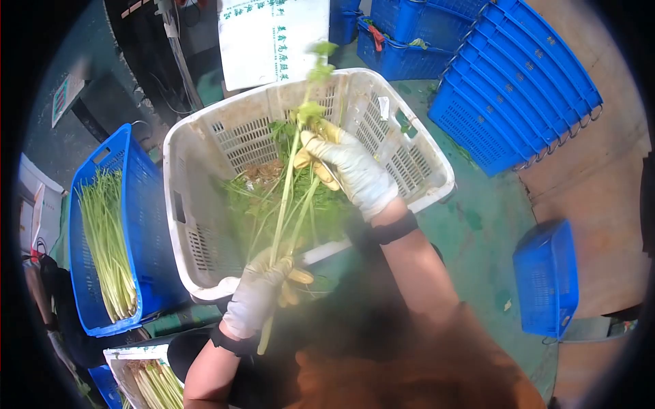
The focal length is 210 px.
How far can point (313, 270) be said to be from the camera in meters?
0.71

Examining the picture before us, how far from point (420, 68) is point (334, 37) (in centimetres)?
58.4

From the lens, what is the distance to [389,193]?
0.25 m

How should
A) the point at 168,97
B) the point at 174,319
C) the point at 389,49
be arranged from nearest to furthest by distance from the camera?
the point at 174,319 → the point at 168,97 → the point at 389,49

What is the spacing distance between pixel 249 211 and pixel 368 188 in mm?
601

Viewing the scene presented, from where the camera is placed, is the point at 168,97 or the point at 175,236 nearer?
the point at 175,236

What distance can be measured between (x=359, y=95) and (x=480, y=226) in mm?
822

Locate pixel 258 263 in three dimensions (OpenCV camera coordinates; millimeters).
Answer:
(-113, 81, 270)

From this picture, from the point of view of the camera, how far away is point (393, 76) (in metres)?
1.04

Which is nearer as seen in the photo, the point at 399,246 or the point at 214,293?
the point at 399,246

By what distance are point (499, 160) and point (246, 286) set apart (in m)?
1.21

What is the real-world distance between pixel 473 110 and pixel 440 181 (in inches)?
24.24

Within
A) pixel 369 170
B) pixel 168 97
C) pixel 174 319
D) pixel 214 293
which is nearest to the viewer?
pixel 369 170

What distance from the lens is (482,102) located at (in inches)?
28.20

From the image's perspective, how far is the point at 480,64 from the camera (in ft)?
1.96

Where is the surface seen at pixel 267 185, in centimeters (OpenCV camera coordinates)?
(-27.8, -7.9, 77.2)

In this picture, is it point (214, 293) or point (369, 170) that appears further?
point (214, 293)

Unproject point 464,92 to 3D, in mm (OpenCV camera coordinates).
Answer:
(590, -537, 754)

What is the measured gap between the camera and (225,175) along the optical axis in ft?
2.30

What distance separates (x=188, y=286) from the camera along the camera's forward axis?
0.31 m

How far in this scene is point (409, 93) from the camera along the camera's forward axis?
1.08 metres

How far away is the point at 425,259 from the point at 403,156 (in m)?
0.45

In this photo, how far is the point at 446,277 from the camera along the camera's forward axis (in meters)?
0.25
